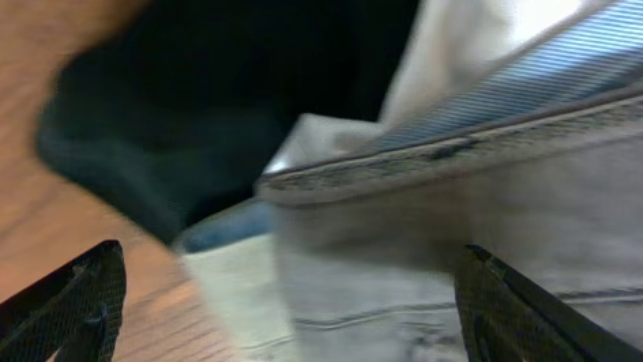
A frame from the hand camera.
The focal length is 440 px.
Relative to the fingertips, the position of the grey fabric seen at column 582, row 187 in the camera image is higher.
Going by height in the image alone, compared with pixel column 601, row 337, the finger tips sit higher.
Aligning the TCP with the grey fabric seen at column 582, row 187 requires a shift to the right.
